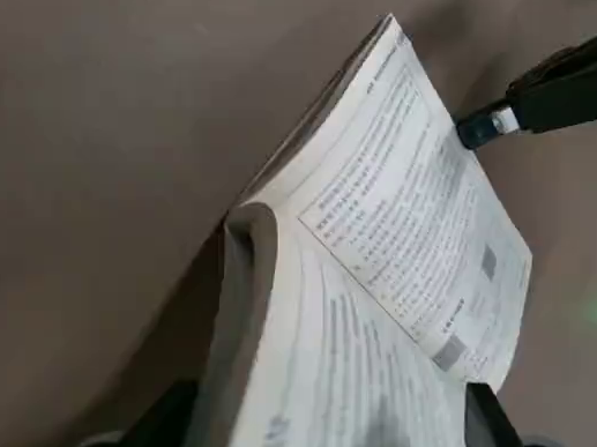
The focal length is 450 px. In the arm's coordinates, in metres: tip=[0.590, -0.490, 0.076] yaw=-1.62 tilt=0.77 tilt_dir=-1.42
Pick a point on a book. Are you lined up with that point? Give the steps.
Book: at (379, 260)
Going straight down, the gripper lands at: (335, 388)
Gap right in the picture: about 0.069 m
Gap up in the picture: about 0.042 m
Picture right, in the arm's axes = (cos(yaw), sin(yaw)) = (cos(-1.62), sin(-1.62)) = (-0.049, -0.999)
Picture up, in the arm's axes = (-sin(yaw), cos(yaw)) = (0.999, -0.049)
Move = gap right * picture right + gap up * picture up = 0.069 * (-0.049, -0.999) + 0.042 * (0.999, -0.049) = (0.039, -0.071) m
Target = tip + move = (0.590, -0.490) + (0.039, -0.071) = (0.629, -0.561) m
Distance to move = sqrt(0.039^2 + (-0.071)^2) = 0.081 m
Lined up (within 0.02 m)? 0.081 >= 0.02, so no
